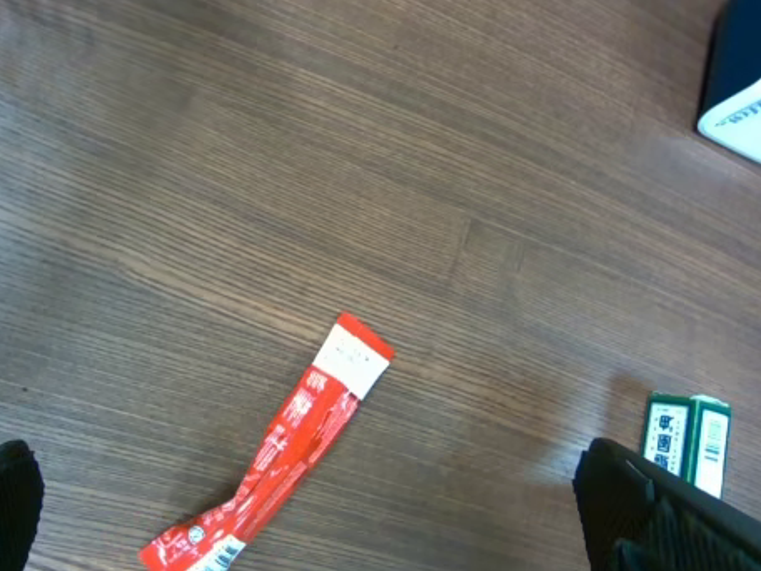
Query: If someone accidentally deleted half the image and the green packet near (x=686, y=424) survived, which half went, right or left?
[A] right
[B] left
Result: [B] left
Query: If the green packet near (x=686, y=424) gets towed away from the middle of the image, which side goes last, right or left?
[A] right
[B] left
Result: [B] left
